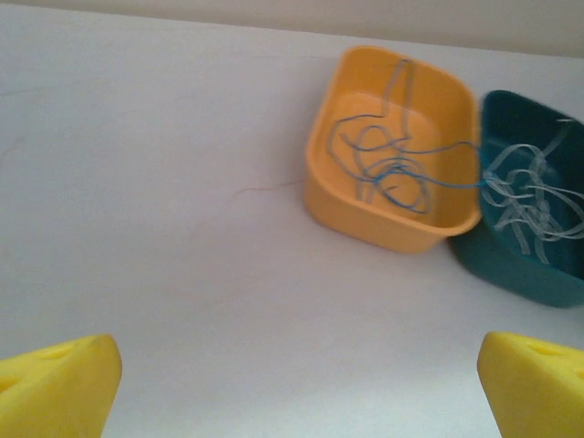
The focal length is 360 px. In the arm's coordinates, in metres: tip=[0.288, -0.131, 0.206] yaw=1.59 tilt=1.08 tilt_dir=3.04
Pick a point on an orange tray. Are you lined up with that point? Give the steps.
Orange tray: pixel (443, 111)
Going straight down, the gripper lands at: (237, 424)
Gap right in the image ≈ 0.220 m
Gap up in the image ≈ 0.339 m
Image right, in the arm's axes = (cos(yaw), sin(yaw)) = (cos(1.59), sin(1.59)) = (-0.019, 1.000)
Image up, in the arm's axes = (-sin(yaw), cos(yaw)) = (-1.000, -0.019)
Move = gap right * image right + gap up * image up = 0.220 * (-0.019, 1.000) + 0.339 * (-1.000, -0.019) = (-0.343, 0.214) m
Goal = tip + move = (0.288, -0.131) + (-0.343, 0.214) = (-0.055, 0.083) m
Distance to move = sqrt((-0.343)^2 + 0.214^2) = 0.404 m
Lined up (within 0.02 m)? 0.404 >= 0.02, so no
